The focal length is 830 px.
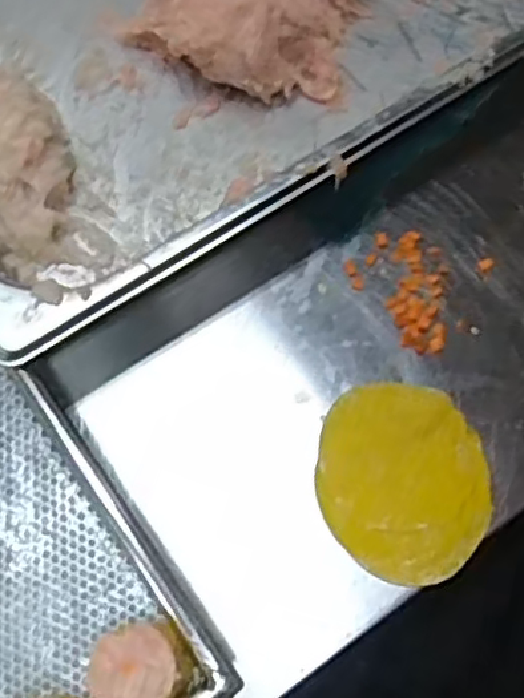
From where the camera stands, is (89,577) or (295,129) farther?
(295,129)

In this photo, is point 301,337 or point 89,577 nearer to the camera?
point 89,577

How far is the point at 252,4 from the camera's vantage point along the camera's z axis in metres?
0.46

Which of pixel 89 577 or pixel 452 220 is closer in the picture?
pixel 89 577

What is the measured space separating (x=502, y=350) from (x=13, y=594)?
0.903ft

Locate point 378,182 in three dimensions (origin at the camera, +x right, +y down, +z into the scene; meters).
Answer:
(0.070, -0.100, 0.487)

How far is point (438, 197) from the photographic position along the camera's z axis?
1.603 feet

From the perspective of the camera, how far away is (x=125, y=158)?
0.49 m

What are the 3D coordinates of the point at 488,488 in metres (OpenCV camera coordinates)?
(0.115, 0.069, 0.428)

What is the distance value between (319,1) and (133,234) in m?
0.19

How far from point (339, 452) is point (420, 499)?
4.6 cm

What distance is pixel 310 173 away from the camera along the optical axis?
0.41m

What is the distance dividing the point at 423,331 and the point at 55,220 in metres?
0.21

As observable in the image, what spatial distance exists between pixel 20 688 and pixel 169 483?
132 mm

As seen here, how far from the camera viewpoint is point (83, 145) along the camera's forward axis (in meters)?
0.49

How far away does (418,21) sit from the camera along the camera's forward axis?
1.707 ft

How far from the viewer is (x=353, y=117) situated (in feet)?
1.64

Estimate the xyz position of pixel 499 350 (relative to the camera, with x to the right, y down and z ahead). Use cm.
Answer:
(13.1, -0.1, 45.5)

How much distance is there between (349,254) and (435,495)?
14.1cm

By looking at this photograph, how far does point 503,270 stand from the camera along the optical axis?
47.1 cm

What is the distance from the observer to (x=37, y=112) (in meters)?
0.46
